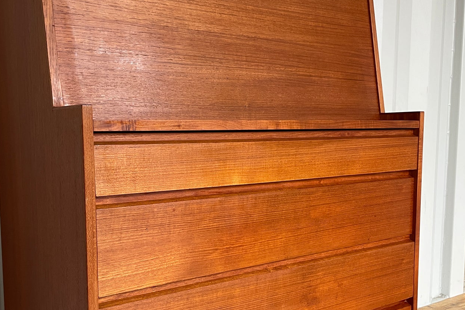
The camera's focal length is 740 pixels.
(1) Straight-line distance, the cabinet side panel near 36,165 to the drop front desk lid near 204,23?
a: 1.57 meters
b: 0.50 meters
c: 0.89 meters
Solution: b
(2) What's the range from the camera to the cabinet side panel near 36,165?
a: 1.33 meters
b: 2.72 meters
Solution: a
